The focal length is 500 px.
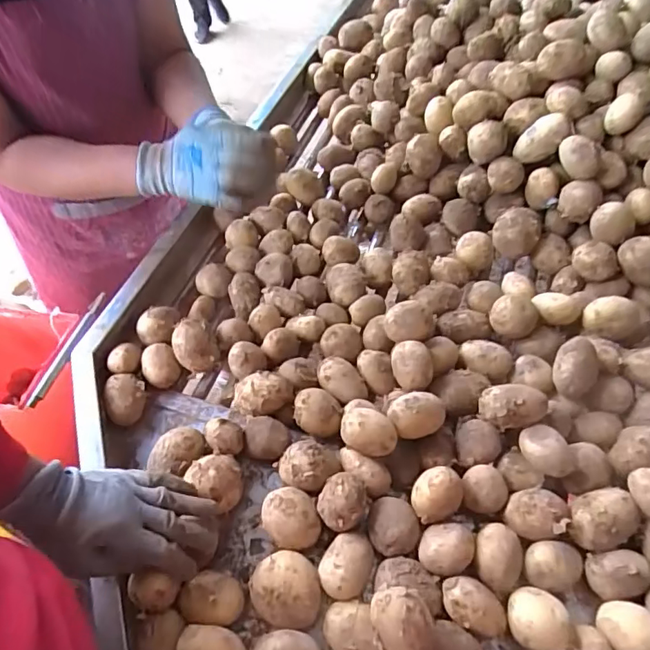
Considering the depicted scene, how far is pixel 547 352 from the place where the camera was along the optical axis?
627 millimetres

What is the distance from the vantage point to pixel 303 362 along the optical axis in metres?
0.635

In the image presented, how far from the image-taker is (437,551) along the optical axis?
1.571 ft

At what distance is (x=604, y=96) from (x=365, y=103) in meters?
0.394

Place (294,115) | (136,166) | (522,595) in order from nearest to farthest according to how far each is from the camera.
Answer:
1. (522,595)
2. (136,166)
3. (294,115)

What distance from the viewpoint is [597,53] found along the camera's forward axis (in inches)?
30.19

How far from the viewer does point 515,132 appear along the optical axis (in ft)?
2.540

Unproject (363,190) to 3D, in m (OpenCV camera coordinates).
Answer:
(0.064, -0.220, 0.818)

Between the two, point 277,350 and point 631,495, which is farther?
point 277,350

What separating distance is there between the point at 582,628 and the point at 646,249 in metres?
0.461

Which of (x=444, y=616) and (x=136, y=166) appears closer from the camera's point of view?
(x=444, y=616)

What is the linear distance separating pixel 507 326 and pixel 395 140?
15.55 inches

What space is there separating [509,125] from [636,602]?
2.089 feet

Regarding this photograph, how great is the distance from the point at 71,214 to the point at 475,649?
79.5 cm

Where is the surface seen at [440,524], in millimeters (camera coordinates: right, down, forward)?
(118, 204, 510)

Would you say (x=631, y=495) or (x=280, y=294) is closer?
(x=631, y=495)

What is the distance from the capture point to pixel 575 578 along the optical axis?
48.4cm

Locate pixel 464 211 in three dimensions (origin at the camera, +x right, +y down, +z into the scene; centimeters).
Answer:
(21.5, -17.6, 77.4)

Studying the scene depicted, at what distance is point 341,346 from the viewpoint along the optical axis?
0.636m

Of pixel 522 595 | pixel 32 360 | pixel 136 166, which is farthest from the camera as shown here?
pixel 32 360

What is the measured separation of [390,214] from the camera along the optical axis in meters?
0.807

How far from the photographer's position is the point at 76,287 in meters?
0.920

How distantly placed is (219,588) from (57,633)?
0.194m
